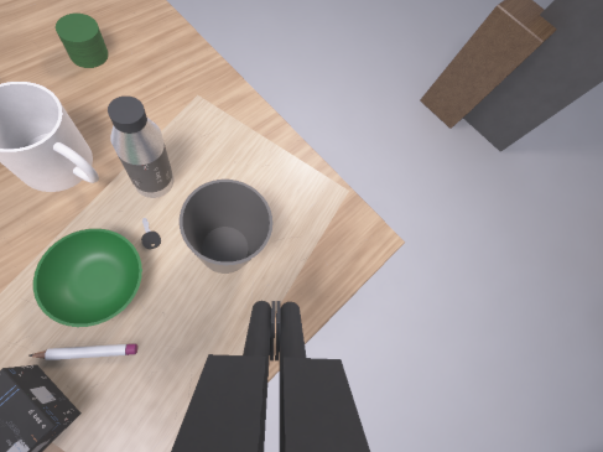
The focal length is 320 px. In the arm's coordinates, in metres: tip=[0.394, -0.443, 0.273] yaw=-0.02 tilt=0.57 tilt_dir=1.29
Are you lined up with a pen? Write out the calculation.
Pen: at (87, 352)
Spot straight below the gripper: (248, 332)
Error right in the image ≈ -0.159 m
Error up in the image ≈ -0.026 m
Image right, in the arm's axes = (cos(yaw), sin(yaw)) = (cos(-0.02), sin(-0.02)) = (1.000, -0.020)
Image up, in the arm's axes = (-sin(yaw), cos(yaw)) = (0.020, 1.000)
Move = error right × image right + error up × image up = -0.159 × (1.000, -0.020) + (-0.026) × (0.020, 1.000) = (-0.160, -0.023) m
New position = tip + move = (0.394, -0.443) + (-0.160, -0.023) = (0.234, -0.466) m
Length of the move = √((-0.160)² + (-0.023)²) = 0.162 m
Lined up (within 0.02 m)? 0.162 ≥ 0.02, so no
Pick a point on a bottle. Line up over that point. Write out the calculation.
Bottle: at (140, 147)
Spot straight below the gripper: (248, 332)
Error right in the image ≈ -0.119 m
Error up in the image ≈ 0.158 m
Image right, in the arm's axes = (cos(yaw), sin(yaw)) = (cos(-0.02), sin(-0.02)) = (1.000, -0.020)
Image up, in the arm's axes = (-sin(yaw), cos(yaw)) = (0.020, 1.000)
Move = error right × image right + error up × image up = -0.119 × (1.000, -0.020) + 0.158 × (0.020, 1.000) = (-0.116, 0.160) m
New position = tip + move = (0.394, -0.443) + (-0.116, 0.160) = (0.278, -0.283) m
Length of the move = √((-0.116)² + 0.160²) = 0.198 m
Lined up already (within 0.02 m)? 0.198 ≥ 0.02, so no
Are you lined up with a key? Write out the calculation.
Key: at (150, 237)
Spot straight below the gripper: (248, 332)
Error right in the image ≈ -0.120 m
Error up in the image ≈ 0.101 m
Image right, in the arm's axes = (cos(yaw), sin(yaw)) = (cos(-0.02), sin(-0.02)) = (1.000, -0.020)
Image up, in the arm's axes = (-sin(yaw), cos(yaw)) = (0.020, 1.000)
Move = error right × image right + error up × image up = -0.120 × (1.000, -0.020) + 0.101 × (0.020, 1.000) = (-0.118, 0.103) m
New position = tip + move = (0.394, -0.443) + (-0.118, 0.103) = (0.276, -0.340) m
Length of the move = √((-0.118)² + 0.103²) = 0.157 m
Lined up (within 0.02 m)? 0.157 ≥ 0.02, so no
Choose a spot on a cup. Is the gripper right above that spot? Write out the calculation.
Cup: at (225, 224)
Spot straight below the gripper: (248, 332)
Error right in the image ≈ -0.035 m
Error up in the image ≈ 0.121 m
Image right, in the arm's axes = (cos(yaw), sin(yaw)) = (cos(-0.02), sin(-0.02)) = (1.000, -0.020)
Image up, in the arm's axes = (-sin(yaw), cos(yaw)) = (0.020, 1.000)
Move = error right × image right + error up × image up = -0.035 × (1.000, -0.020) + 0.121 × (0.020, 1.000) = (-0.033, 0.122) m
New position = tip + move = (0.394, -0.443) + (-0.033, 0.122) = (0.361, -0.321) m
Length of the move = √((-0.033)² + 0.122²) = 0.126 m
Lined up (within 0.02 m)? 0.126 ≥ 0.02, so no
